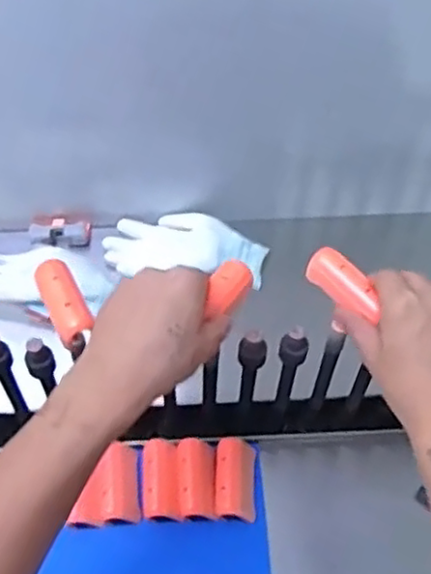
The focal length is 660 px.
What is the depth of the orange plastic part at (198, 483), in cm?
66.6
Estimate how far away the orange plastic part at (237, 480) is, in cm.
67.1
